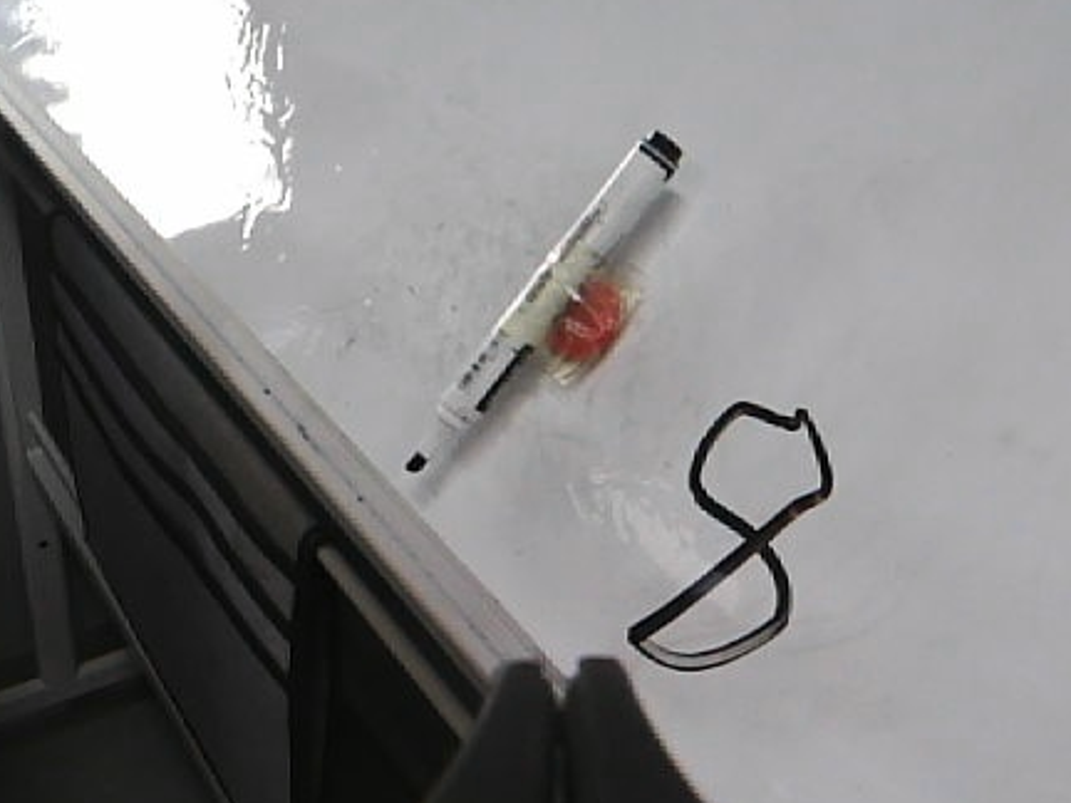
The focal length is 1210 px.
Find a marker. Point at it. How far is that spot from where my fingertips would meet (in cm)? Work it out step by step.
Where the fingertips would meet: pixel (577, 744), depth ≈ 11.7 cm
Marker: pixel (650, 162), depth ≈ 42.1 cm
Ahead = object depth - fingertip depth = 42.1 - 11.7 = 30.4 cm
Right of the fingertips ≈ 2.7 cm
Down from the fingertips ≈ -12.0 cm
Straight-line distance = sqrt(ahead^2 + right^2 + down^2) = sqrt(30.4^2 + 2.7^2 + (-12.0)^2) = 32.8 cm
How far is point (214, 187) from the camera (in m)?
0.564
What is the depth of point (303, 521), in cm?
58.6
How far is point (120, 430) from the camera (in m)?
0.783
